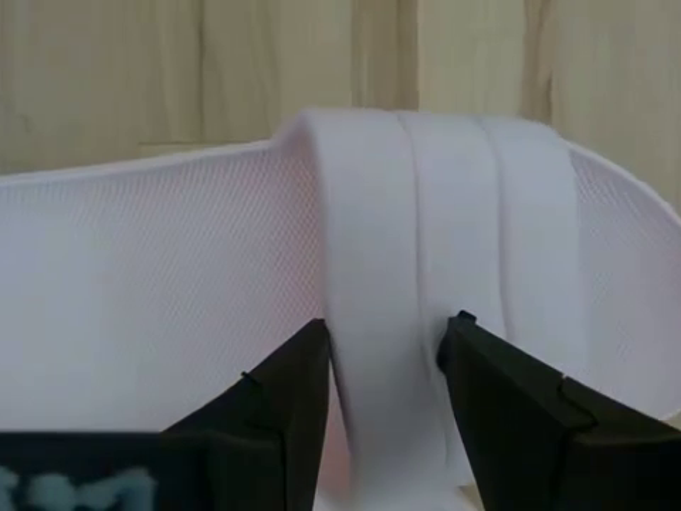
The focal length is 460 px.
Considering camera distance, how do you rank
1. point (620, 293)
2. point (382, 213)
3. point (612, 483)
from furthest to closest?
point (620, 293)
point (382, 213)
point (612, 483)

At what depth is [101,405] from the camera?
11.8 cm

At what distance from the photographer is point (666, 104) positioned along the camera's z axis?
158mm

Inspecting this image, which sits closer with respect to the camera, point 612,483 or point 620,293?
point 612,483

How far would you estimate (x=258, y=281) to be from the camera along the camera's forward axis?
0.121 m

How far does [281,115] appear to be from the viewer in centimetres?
14.5

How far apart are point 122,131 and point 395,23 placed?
0.093 metres

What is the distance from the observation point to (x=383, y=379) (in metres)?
0.109

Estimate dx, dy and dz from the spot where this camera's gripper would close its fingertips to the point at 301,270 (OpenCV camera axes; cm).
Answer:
(-2.1, -1.5, 1.1)

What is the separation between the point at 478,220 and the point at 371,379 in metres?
0.047

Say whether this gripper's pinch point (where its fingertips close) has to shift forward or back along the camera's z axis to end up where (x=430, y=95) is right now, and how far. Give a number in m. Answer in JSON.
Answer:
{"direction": "forward", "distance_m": 0.041}

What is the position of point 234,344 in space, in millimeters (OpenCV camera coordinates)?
(-28, 23, 121)

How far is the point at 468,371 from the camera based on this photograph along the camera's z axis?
0.088m

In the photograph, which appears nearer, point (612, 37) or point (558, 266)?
point (558, 266)

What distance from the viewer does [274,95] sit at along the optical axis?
0.475 feet

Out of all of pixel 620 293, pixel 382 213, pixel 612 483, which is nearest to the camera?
pixel 612 483

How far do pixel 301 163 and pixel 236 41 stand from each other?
0.055 meters

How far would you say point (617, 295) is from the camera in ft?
0.440

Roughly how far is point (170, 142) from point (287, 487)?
115mm

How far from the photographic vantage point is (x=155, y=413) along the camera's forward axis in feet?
0.394

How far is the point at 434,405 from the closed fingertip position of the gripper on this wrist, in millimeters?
21

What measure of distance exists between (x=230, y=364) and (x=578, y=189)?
10.7 cm

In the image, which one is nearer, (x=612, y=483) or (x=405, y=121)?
(x=612, y=483)

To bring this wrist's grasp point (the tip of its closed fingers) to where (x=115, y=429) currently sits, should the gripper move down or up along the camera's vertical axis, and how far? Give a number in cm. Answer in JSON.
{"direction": "down", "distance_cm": 2.6}

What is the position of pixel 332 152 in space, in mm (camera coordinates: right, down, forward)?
(-2, -24, 109)

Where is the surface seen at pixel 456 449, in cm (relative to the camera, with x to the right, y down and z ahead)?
(2.9, 4.8, 11.3)

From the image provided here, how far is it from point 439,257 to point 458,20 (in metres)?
0.088
